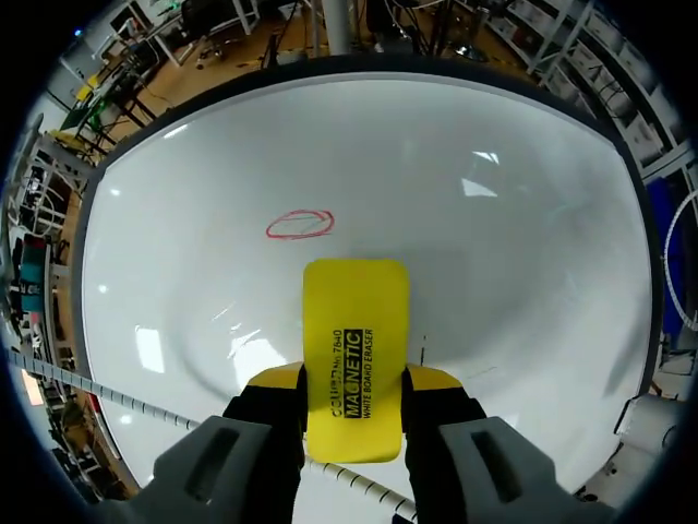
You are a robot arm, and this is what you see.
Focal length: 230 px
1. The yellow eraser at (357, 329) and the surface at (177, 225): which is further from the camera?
surface at (177, 225)
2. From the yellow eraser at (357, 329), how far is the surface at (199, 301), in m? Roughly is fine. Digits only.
0.12
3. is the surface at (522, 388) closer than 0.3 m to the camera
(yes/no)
Yes
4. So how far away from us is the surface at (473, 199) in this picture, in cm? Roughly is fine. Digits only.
14
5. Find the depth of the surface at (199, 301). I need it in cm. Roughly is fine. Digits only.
14
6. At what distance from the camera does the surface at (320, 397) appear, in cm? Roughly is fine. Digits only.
9
